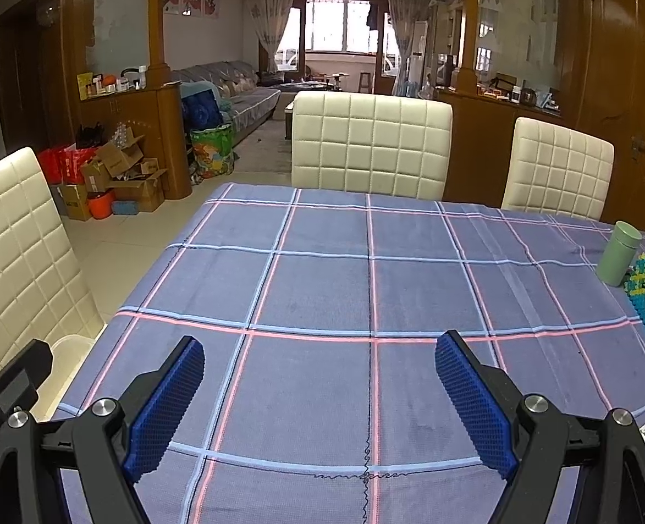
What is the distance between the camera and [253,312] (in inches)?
16.67

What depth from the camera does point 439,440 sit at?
0.285m

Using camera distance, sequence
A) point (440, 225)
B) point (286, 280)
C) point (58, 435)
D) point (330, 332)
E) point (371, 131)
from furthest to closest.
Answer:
point (371, 131)
point (440, 225)
point (286, 280)
point (330, 332)
point (58, 435)

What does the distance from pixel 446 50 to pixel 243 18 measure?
11.393 ft

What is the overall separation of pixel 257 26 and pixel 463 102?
4.779 metres

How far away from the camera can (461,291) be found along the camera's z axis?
470 millimetres

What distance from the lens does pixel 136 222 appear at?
2086mm

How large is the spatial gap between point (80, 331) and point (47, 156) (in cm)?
217.5

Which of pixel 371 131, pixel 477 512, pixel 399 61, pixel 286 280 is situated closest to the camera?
pixel 477 512

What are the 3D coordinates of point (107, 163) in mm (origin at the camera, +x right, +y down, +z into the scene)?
(-1515, -680, 1958)

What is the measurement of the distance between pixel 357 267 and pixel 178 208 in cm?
208.2

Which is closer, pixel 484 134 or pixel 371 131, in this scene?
pixel 371 131

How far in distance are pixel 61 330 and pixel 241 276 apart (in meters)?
0.518

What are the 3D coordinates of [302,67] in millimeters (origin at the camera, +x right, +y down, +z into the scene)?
(-348, -3364, 5166)

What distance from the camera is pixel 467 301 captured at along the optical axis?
1.481ft

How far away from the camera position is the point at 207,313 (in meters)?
0.416

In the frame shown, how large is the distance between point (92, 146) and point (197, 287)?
2276 mm

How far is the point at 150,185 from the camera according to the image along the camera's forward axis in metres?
2.136

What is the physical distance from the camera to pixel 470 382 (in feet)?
0.294

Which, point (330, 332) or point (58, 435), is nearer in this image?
point (58, 435)

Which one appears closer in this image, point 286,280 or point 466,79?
point 286,280

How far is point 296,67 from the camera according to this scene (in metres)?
5.199

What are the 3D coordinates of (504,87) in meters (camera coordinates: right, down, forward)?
(1.284, -1.207, 1.887)
